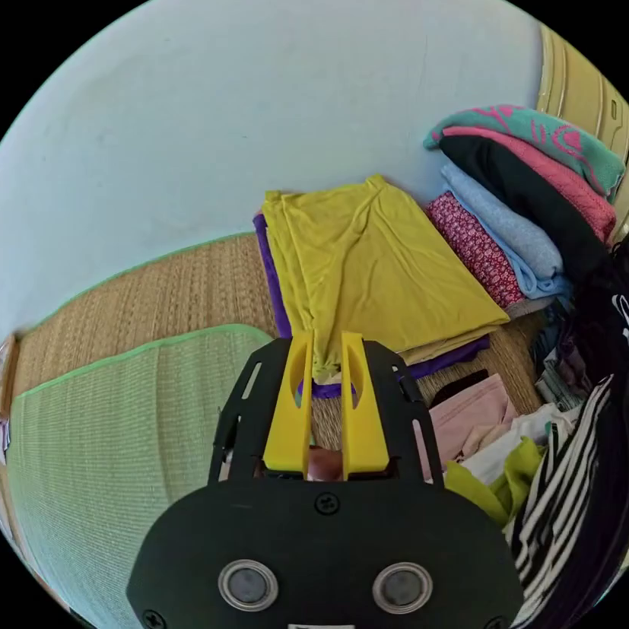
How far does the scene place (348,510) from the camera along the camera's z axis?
0.122 ft

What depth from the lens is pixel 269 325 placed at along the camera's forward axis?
0.374 m

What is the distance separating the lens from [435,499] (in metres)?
0.036

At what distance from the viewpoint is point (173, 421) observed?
0.271 m

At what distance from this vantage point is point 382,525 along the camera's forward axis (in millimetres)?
33

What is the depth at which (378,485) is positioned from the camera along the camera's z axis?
0.043 m

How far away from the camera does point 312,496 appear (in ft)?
0.135

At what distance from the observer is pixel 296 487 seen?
0.044m

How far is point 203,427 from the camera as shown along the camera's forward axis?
26.7 cm
